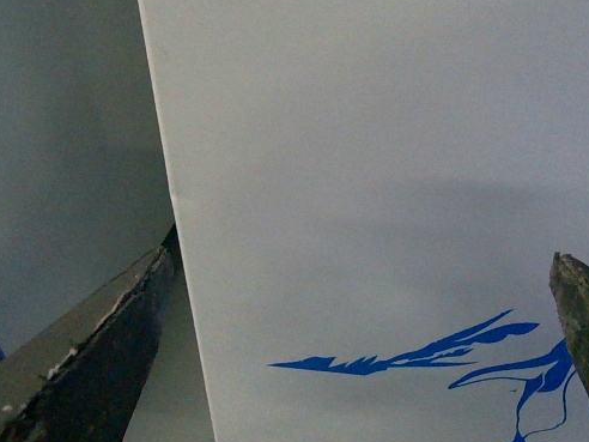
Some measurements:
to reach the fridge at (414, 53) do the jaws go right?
yes
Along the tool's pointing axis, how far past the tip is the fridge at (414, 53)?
about 6.8 cm
